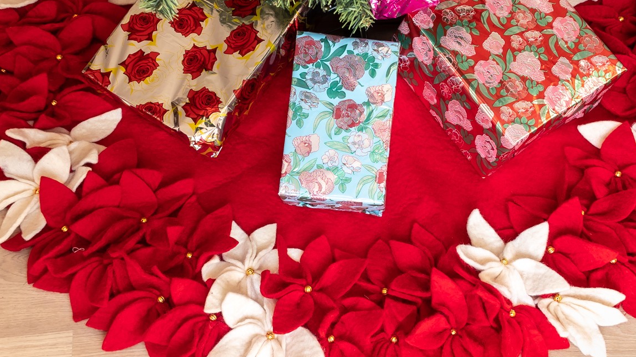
measured depth of the red felt poinsettia flower located at [458, 337]: 918 mm
depth reading for the red floral gift box located at [503, 67]: 961 mm
spatial distance the red floral gift box located at [503, 67] to the cream felt poinsettia flower located at [23, 189]: 611 mm
the surface at [158, 220] distance from lens: 958 mm
depth at the blue floral gift box located at [338, 124]: 943 mm
the cream felt poinsettia flower located at [23, 189] z distance from camera: 963 mm
